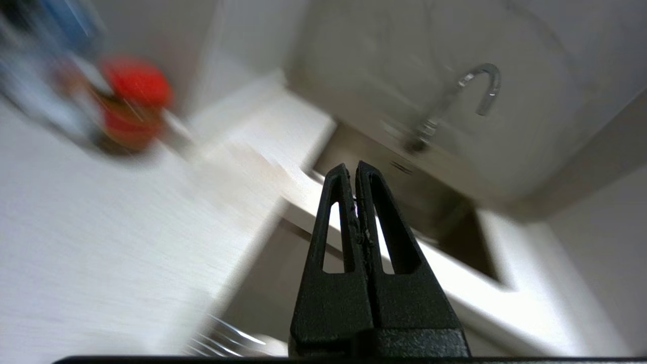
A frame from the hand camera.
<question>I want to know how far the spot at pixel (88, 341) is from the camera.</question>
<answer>29 centimeters.</answer>
